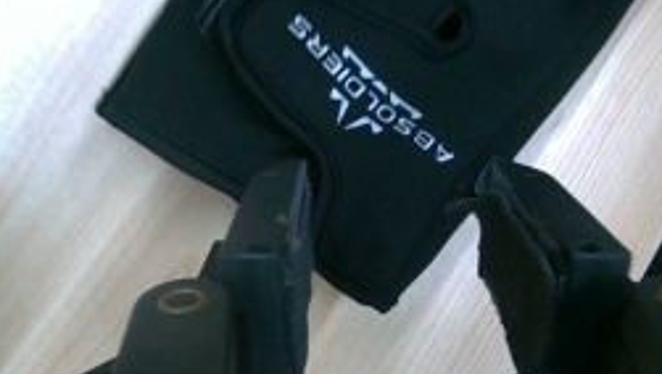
1. How far off is the surface at column 534, row 238 from whoever took this picture?
0.084 meters from the camera.
2. From where this photo was taken, how far away is the surface at column 32, row 251?
The surface at column 32, row 251 sits about 0.160 meters away.
3. For this image, determine the depth of the surface at column 515, row 277.
Around 0.090 meters.
4. How much depth separates the surface at column 246, row 77 from the surface at column 354, row 330?
By about 0.030 meters.
